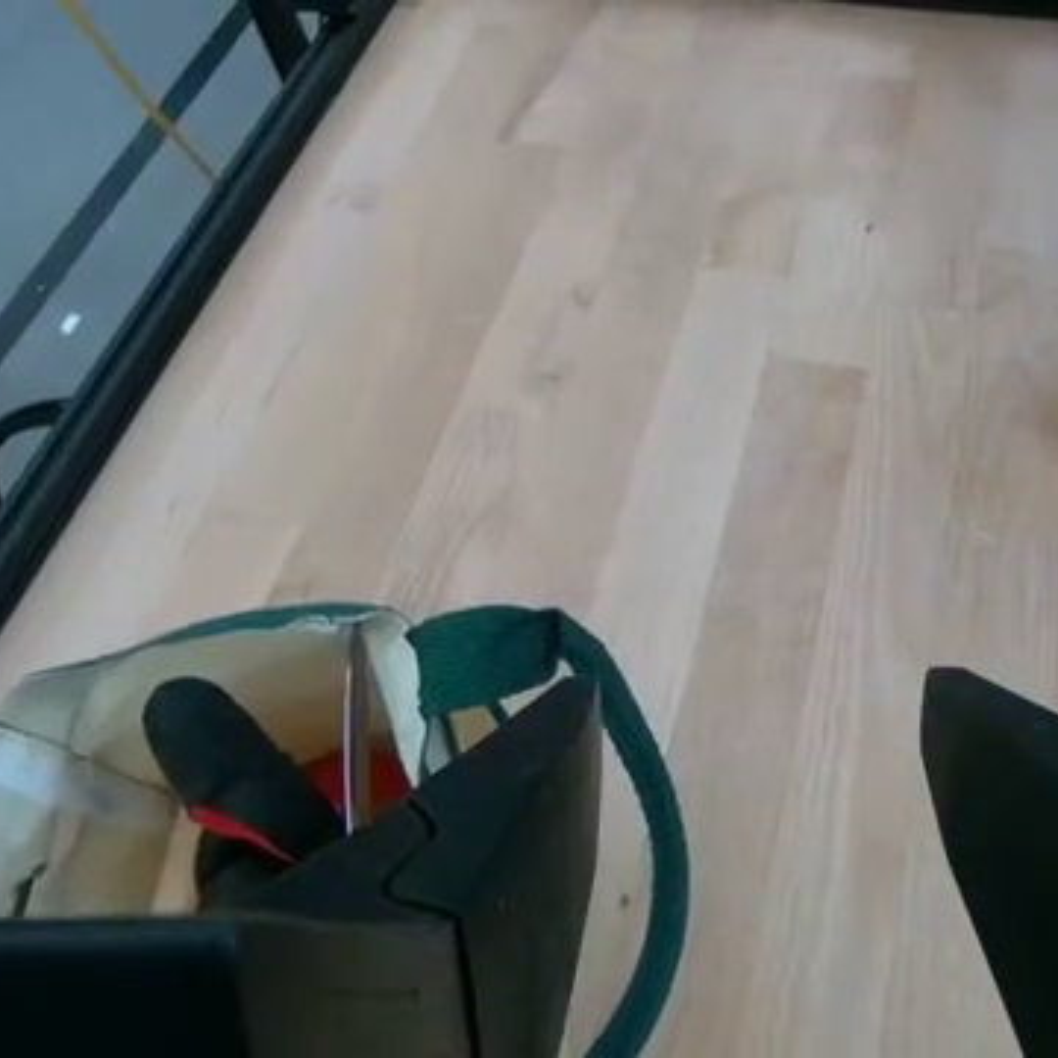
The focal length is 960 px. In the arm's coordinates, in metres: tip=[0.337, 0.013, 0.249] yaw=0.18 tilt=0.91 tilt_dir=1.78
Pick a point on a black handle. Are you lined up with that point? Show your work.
Black handle: pixel (224, 771)
Going straight down, the gripper lands at: (730, 986)
Offset right in the picture ≈ -0.130 m
Offset up in the picture ≈ 0.037 m
Picture right, in the arm's axes = (cos(yaw), sin(yaw)) = (cos(0.18), sin(0.18)) = (0.984, 0.179)
Picture up, in the arm's axes = (-sin(yaw), cos(yaw)) = (-0.179, 0.984)
Move = offset right × picture right + offset up × picture up = -0.130 × (0.984, 0.179) + 0.037 × (-0.179, 0.984) = (-0.135, 0.013) m
Target = tip + move = (0.337, 0.013) + (-0.135, 0.013) = (0.202, 0.026) m
Distance to move = √((-0.135)² + 0.013²) = 0.136 m
Lined up (within 0.02 m)? 0.136 ≥ 0.02, so no
